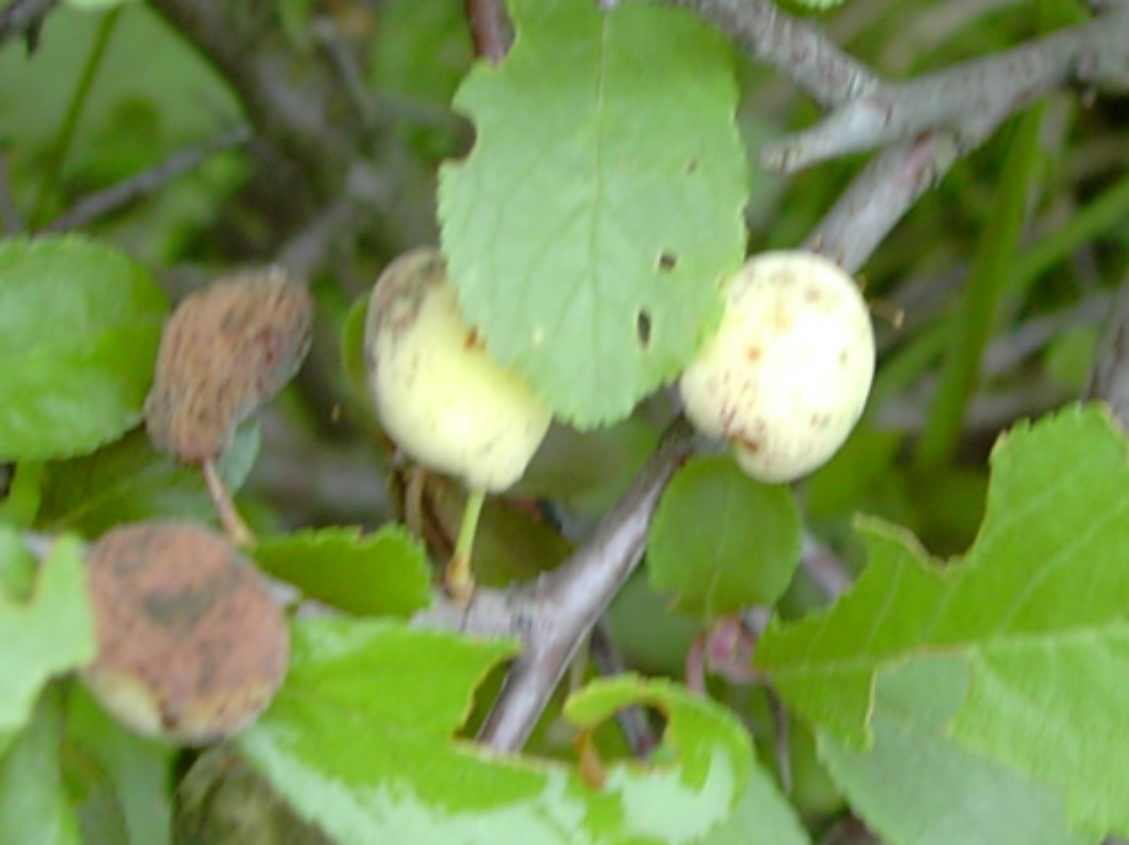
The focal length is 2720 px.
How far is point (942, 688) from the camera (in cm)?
20.0
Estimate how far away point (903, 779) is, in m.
0.21
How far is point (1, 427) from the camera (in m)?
0.19
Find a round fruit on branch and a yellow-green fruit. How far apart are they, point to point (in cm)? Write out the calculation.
Round fruit on branch: pixel (784, 367), depth ~ 19.1 cm
Yellow-green fruit: pixel (445, 381), depth ~ 19.3 cm
Difference across the image ~ 2.4 cm
Depth difference = 19.3 - 19.1 = 0.2 cm
Straight-line distance = sqrt(difference across the image**2 + depth difference**2) = sqrt(2.4**2 + 0.2**2) = 2.4 cm
